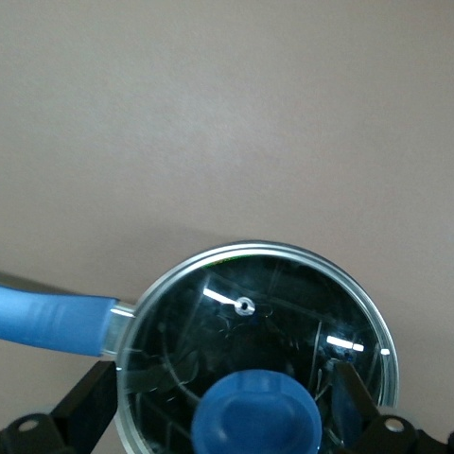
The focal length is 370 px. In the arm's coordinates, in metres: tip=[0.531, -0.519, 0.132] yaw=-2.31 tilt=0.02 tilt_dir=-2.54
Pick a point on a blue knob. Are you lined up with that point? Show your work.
Blue knob: pixel (255, 420)
Going straight down, the gripper lands at: (229, 336)
Offset right in the image ≈ 0.013 m
Offset up in the image ≈ -0.018 m
Image right, in the arm's axes = (cos(yaw), sin(yaw)) = (cos(-2.31), sin(-2.31)) = (-0.674, -0.739)
Image up, in the arm's axes = (-sin(yaw), cos(yaw)) = (0.739, -0.674)
Move = offset right × image right + offset up × image up = 0.013 × (-0.674, -0.739) + (-0.018) × (0.739, -0.674) = (-0.022, 0.003) m
New position = tip + move = (0.531, -0.519) + (-0.022, 0.003) = (0.509, -0.516) m
Distance to move = √((-0.022)² + 0.003²) = 0.022 m
Lined up (within 0.02 m)? 0.022 ≥ 0.02, so no
